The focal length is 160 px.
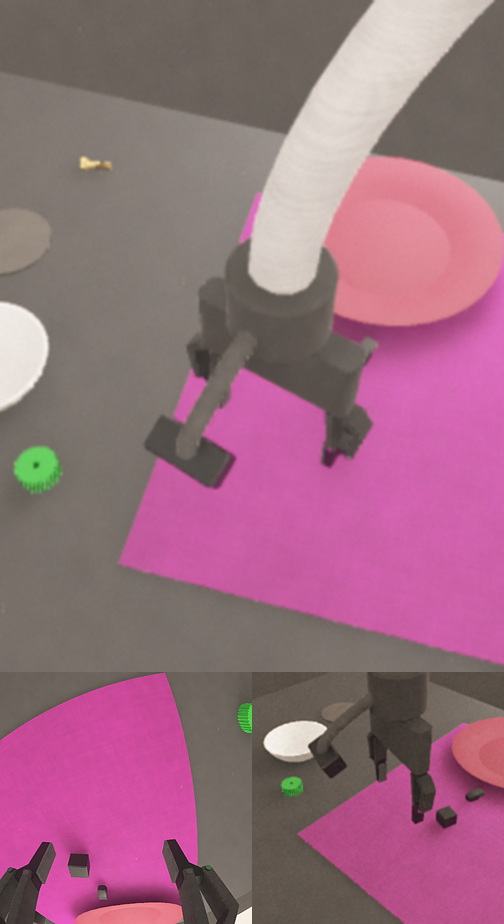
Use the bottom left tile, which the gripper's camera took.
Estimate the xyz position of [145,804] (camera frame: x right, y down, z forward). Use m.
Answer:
(0.020, 0.006, 0.162)

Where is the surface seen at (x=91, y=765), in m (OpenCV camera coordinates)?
(-0.032, -0.030, 0.140)

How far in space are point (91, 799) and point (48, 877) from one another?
159 millimetres

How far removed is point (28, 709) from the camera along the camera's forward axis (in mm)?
112

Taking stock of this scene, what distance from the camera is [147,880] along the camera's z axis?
0.718 ft

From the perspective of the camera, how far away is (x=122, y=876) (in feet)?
0.687

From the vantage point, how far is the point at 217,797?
0.555 feet

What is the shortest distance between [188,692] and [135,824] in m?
0.150

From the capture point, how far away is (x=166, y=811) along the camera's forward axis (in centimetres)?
16.8

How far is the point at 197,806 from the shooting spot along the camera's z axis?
6.75 inches

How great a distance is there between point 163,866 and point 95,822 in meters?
0.120

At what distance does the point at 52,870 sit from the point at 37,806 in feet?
0.356

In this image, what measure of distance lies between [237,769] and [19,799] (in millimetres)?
258

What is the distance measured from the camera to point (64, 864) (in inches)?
7.54

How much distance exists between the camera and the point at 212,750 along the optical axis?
0.473 feet

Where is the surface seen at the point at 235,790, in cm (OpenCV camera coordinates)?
(14.1, -1.0, 16.7)

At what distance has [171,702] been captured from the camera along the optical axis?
0.121 m
